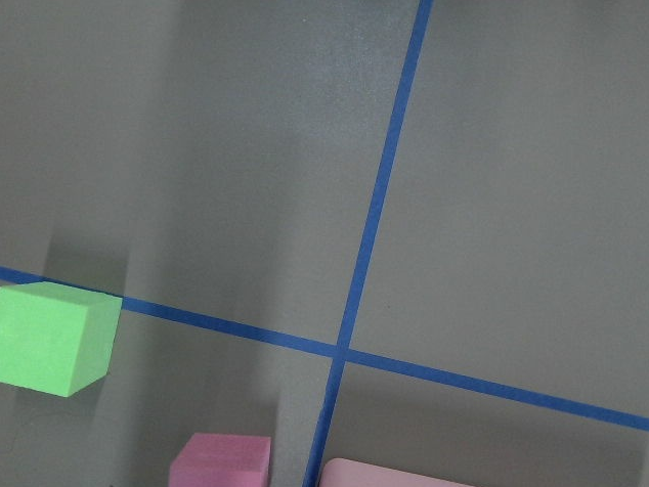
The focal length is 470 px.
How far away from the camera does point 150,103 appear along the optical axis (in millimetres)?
365

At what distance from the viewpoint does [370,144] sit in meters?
0.366

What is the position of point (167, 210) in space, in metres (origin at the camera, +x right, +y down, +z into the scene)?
(-0.121, -0.026, 0.364)

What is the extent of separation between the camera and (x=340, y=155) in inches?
14.41

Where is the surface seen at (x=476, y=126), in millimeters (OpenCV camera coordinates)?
(118, -91, 367)

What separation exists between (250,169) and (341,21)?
0.442 ft

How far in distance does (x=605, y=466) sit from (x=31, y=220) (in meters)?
0.486

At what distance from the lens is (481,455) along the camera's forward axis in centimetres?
36.7

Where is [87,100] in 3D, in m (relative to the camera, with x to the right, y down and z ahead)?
(-0.183, -0.110, 0.364)

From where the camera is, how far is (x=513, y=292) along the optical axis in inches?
14.46

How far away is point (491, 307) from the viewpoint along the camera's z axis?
367 mm

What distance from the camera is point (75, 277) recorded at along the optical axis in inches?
14.32

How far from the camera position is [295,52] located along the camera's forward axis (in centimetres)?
36.6

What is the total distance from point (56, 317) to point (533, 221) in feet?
1.142

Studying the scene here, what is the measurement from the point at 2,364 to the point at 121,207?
0.435 ft

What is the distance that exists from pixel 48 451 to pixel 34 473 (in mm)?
20

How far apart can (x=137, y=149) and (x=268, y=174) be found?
0.103 m

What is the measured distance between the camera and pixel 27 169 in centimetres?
36.4
